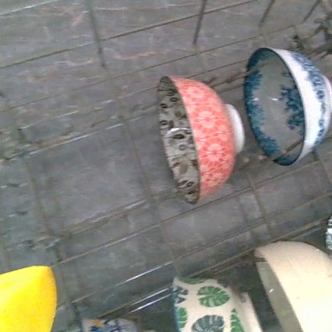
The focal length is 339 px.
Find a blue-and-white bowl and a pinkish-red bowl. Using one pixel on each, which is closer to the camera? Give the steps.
Blue-and-white bowl: pixel (292, 106), depth: about 37.0 cm
Pinkish-red bowl: pixel (200, 136), depth: about 25.6 cm
Compare the depths: 25.6 < 37.0
Answer: pinkish-red bowl
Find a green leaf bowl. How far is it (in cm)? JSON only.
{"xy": [214, 318], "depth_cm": 25.5}
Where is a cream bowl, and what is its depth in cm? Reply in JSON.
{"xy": [305, 297], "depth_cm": 25.2}
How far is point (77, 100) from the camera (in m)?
0.41
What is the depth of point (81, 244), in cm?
36.8
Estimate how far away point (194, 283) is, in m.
0.29
